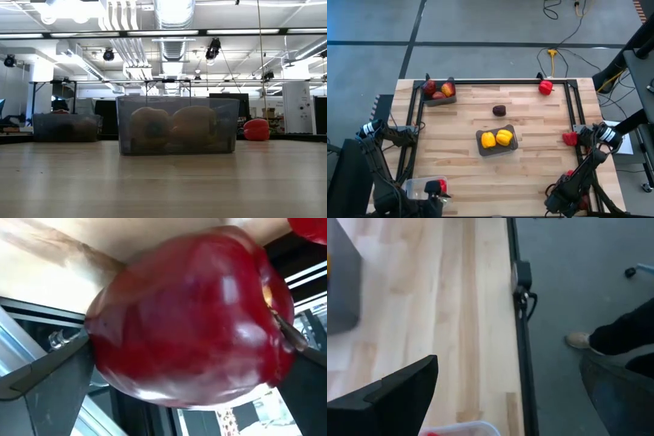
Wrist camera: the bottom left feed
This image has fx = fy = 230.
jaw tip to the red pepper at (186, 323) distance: 3.8 centimetres
